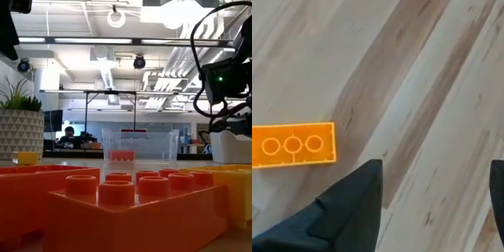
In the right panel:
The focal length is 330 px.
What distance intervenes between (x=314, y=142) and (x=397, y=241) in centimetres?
10.9

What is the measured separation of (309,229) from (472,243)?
261 millimetres

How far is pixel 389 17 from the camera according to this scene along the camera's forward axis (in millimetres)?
312

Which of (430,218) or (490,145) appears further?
(490,145)

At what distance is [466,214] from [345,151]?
123 mm

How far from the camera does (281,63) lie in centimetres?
28.5

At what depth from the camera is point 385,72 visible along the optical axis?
0.301 metres

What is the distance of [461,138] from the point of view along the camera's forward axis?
0.305 metres

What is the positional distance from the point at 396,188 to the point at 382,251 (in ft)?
0.175

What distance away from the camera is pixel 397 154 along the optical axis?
0.291 m

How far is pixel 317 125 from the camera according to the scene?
0.857 ft

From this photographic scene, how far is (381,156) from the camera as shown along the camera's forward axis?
28.8 centimetres

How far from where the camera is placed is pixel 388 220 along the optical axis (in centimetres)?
27.9

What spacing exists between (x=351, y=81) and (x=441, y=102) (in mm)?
86

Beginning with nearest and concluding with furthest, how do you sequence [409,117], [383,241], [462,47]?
[383,241], [409,117], [462,47]

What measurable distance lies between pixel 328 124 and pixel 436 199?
117 millimetres

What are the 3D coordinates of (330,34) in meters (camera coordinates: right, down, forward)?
(-0.042, -0.082, 0.298)

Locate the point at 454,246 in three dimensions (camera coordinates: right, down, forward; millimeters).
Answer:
(68, 107, 286)

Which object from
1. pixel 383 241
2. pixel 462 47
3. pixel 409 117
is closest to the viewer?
pixel 383 241

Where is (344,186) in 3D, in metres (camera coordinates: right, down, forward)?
(-0.008, 0.015, 0.085)

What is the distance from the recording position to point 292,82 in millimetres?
284

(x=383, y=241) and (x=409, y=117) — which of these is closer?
(x=383, y=241)

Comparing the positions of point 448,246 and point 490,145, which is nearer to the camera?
point 448,246
